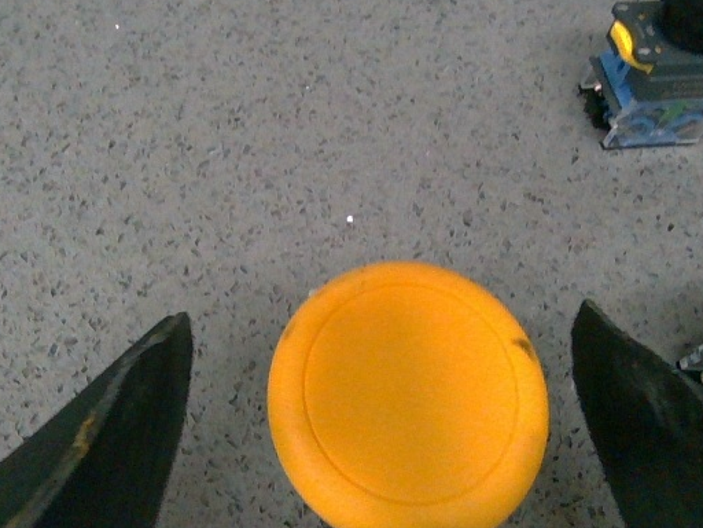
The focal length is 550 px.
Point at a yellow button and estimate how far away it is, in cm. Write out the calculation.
Pixel: (408, 392)
Edges: (267, 396), (548, 396)
Apparent size = 548 - 267 = 281 px
Physical size ≈ 3.9 cm
Distance = focal length · physical size / apparent size = 550 · 3.9 / 281 = 7.6 cm
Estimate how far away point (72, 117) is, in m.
0.194
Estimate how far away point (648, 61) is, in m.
0.152
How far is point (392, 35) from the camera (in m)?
0.213
